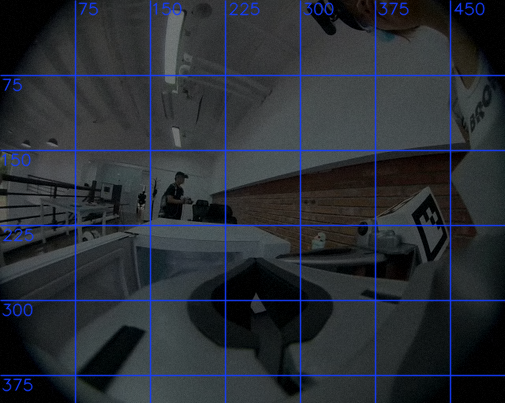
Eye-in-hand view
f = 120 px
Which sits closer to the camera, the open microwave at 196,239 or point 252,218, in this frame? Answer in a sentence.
Out of the open microwave at 196,239 and point 252,218, closest to the camera is the open microwave at 196,239.
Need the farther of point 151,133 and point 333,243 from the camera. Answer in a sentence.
Comparing point 333,243 and point 151,133, the more distant object is point 151,133.
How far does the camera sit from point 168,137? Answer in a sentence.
Measured from the camera, point 168,137 is 3615 millimetres away.
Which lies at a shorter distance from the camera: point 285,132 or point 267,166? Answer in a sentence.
In the depth comparison of point 285,132 and point 267,166, the closer one is point 285,132.
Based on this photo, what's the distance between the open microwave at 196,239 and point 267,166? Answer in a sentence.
The real-world distance between the open microwave at 196,239 and point 267,166 is approximately 1126 millimetres.
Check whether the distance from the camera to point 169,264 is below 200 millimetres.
no
